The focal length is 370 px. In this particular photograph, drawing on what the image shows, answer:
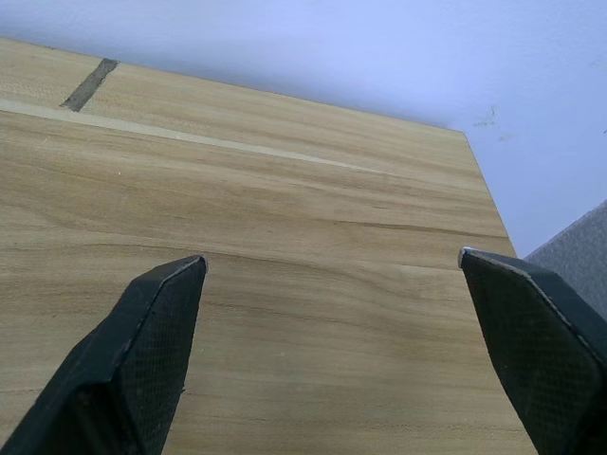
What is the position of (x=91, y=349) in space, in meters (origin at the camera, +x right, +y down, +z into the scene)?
(-0.035, 0.020, 0.060)

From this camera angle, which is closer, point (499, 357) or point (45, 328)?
point (499, 357)

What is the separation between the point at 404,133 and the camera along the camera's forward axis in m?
0.252

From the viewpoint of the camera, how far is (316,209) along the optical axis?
176mm

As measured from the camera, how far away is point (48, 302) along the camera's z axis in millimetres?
118

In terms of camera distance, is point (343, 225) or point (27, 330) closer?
point (27, 330)

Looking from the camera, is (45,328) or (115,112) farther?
(115,112)

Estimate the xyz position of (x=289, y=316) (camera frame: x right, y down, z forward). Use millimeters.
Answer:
(-5, 32, 137)

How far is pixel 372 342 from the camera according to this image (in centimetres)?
13.8

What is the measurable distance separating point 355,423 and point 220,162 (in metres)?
0.126

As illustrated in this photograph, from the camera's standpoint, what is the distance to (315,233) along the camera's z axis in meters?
0.166

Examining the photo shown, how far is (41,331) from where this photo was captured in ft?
0.369

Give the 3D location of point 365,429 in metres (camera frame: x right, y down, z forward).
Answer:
(0.020, 0.065, 0.119)

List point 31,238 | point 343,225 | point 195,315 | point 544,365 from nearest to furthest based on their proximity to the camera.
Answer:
point 544,365, point 195,315, point 31,238, point 343,225

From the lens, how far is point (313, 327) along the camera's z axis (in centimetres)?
13.7

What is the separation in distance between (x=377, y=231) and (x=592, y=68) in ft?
0.791

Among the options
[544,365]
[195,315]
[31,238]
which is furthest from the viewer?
[31,238]

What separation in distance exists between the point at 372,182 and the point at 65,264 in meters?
0.145

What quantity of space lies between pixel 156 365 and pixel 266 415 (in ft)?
0.196

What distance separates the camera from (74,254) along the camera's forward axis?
131mm

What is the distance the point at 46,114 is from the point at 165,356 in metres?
0.156

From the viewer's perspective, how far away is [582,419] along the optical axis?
0.060 metres

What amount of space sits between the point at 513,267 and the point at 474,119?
25.1 centimetres
